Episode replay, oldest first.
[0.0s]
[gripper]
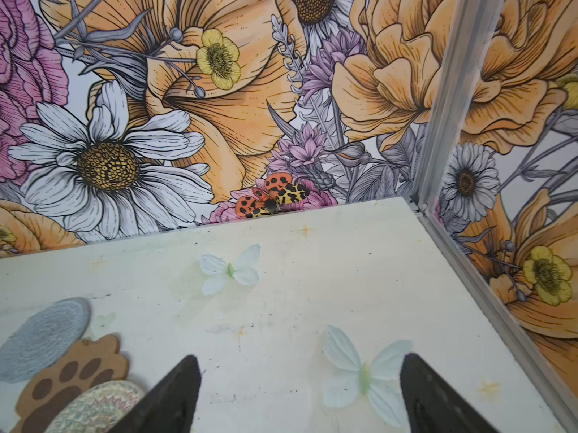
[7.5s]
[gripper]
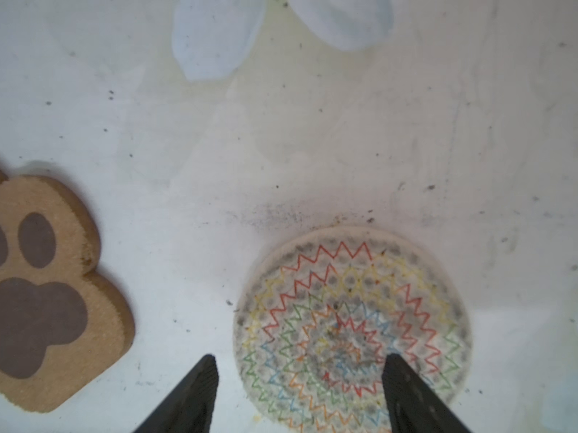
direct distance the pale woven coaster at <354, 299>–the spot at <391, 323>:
1.9 cm.
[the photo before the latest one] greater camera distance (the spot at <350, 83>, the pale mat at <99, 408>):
The spot at <350, 83>.
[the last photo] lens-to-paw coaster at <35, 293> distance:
12.5 cm.
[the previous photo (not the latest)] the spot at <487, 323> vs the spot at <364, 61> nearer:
The spot at <487, 323>.
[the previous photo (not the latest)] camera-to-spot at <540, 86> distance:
26.4 cm.
